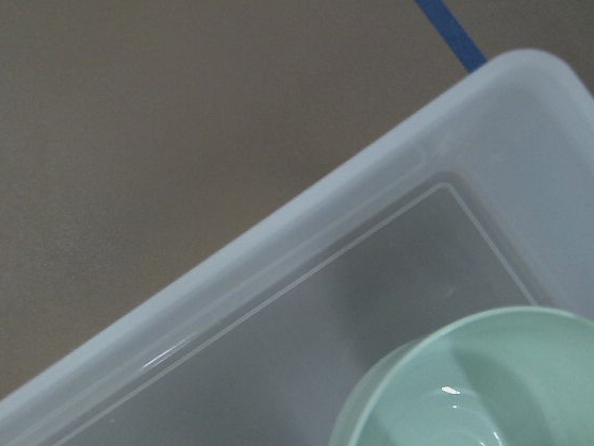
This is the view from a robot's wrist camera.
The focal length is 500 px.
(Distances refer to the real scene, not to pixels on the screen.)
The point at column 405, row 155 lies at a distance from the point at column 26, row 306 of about 8 inches.
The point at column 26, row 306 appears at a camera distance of 10 inches.
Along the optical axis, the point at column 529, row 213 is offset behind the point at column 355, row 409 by 2 inches.
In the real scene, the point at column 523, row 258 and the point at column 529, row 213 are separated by 1 inch, point to point.
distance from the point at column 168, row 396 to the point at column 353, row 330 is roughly 4 inches
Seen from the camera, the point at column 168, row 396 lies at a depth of 9 inches.
